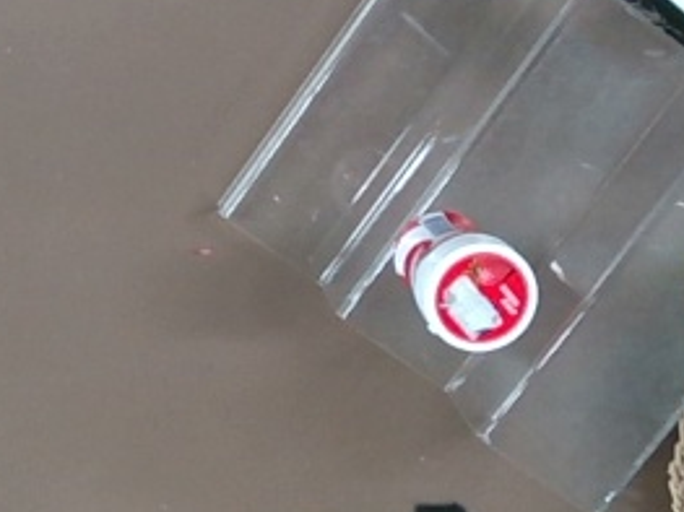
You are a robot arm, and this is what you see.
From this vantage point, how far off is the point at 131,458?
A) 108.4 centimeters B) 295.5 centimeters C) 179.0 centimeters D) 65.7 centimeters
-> D) 65.7 centimeters
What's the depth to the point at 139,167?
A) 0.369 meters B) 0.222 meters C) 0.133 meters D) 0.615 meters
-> D) 0.615 meters
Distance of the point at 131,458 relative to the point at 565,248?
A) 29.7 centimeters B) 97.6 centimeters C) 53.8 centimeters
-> A) 29.7 centimeters
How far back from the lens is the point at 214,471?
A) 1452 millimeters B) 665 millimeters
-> B) 665 millimeters
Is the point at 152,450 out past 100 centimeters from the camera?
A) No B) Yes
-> A) No
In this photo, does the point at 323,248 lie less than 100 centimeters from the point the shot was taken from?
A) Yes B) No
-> A) Yes
